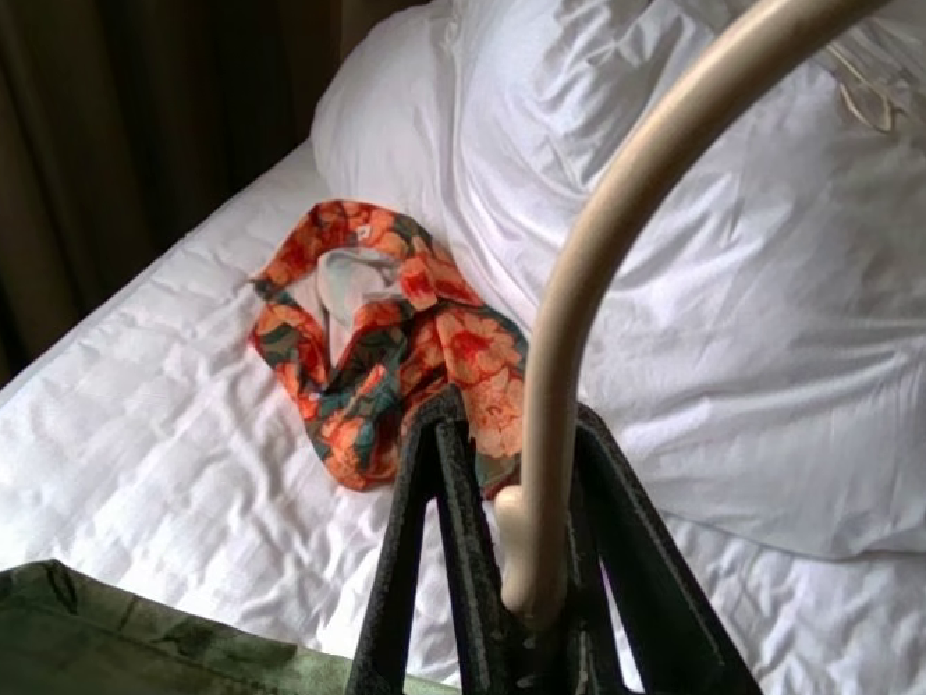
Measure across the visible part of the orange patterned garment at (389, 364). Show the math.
True span ~ 23.1 cm
Opposite edges: (310, 439), (471, 288)
Span in pixels = sqrt((471 - 310)**2 + (439 - 288)**2) = 221 px
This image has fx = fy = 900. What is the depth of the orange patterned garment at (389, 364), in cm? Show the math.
Distance = focal length * true span / span in pixels = 900 * 23.1 / 221 = 94.1 cm
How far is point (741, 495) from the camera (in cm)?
83.9
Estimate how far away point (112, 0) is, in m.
1.683
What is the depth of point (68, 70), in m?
1.612
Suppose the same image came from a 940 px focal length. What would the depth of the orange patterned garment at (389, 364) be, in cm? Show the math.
Distance = focal length * true span / span in pixels = 940 * 23.1 / 221 = 98.3 cm
